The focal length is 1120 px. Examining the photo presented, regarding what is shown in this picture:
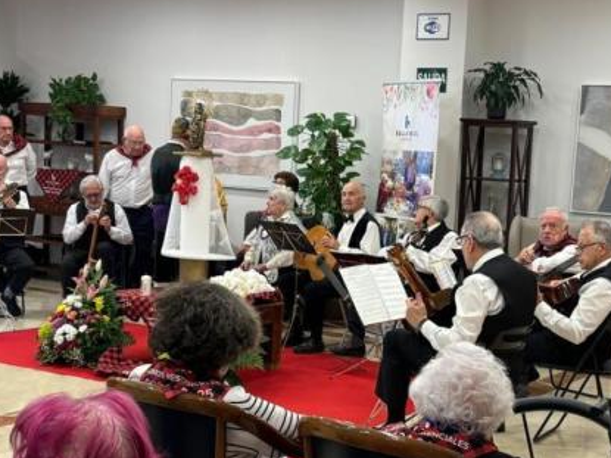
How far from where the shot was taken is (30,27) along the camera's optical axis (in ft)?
42.3

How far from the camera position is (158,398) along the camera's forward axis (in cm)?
288

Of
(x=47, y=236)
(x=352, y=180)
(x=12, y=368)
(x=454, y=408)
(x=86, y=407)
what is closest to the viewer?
(x=86, y=407)

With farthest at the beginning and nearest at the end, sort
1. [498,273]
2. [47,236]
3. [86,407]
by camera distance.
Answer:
[47,236] > [498,273] > [86,407]

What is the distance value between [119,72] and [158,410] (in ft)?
31.7

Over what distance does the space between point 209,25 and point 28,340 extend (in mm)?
4341

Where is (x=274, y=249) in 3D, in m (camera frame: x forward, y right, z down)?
(8.66, -0.23, 0.16)

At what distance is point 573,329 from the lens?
231 inches

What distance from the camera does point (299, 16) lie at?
10872 millimetres

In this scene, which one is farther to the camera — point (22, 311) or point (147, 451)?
point (22, 311)

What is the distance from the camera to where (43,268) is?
11919 millimetres

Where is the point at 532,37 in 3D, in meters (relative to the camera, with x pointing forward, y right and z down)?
(9.43, 1.91, -1.61)

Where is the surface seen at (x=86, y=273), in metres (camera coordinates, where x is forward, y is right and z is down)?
(7.72, -1.48, 0.30)

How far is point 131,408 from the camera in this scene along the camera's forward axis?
1.79 meters

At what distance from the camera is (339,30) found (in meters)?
10.6

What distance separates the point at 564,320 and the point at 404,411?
98cm

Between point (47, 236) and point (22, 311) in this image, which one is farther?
point (47, 236)

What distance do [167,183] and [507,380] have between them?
297 inches

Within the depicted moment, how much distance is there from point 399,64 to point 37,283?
4.46m

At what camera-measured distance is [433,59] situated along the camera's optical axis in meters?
9.57

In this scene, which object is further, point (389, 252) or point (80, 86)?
point (80, 86)

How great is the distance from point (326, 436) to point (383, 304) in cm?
357

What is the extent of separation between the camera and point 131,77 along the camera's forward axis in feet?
39.7
